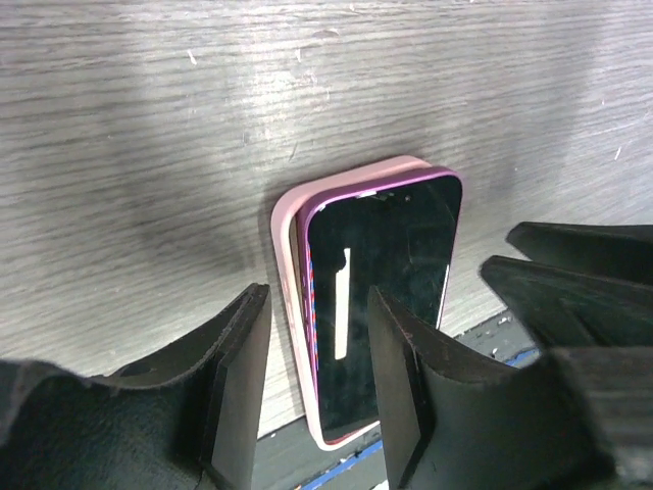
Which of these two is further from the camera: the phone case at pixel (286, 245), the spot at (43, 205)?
The phone case at pixel (286, 245)
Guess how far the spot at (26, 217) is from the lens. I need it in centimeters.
Approx. 11.0cm
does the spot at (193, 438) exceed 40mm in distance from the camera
Yes
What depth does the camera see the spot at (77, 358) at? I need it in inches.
Approx. 5.3in
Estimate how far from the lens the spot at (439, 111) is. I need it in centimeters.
Approx. 17.1cm
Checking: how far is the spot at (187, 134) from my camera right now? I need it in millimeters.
Approx. 123mm
